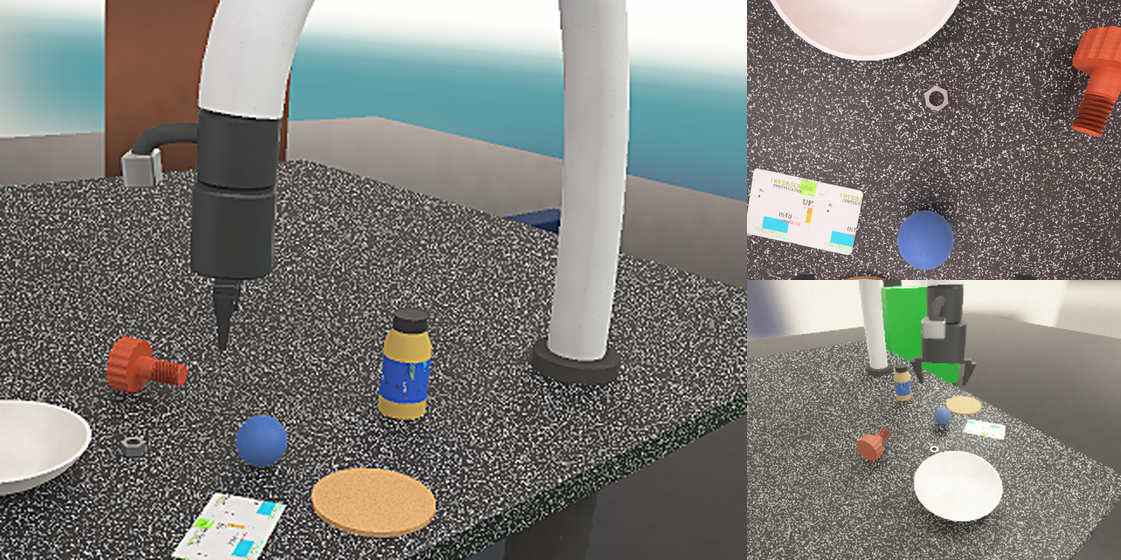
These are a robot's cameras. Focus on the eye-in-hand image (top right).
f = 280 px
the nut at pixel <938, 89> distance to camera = 20.0 cm
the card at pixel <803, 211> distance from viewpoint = 22.0 cm
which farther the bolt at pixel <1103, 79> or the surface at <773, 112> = the surface at <773, 112>
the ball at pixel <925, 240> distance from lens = 18.2 cm
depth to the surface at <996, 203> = 21.8 cm
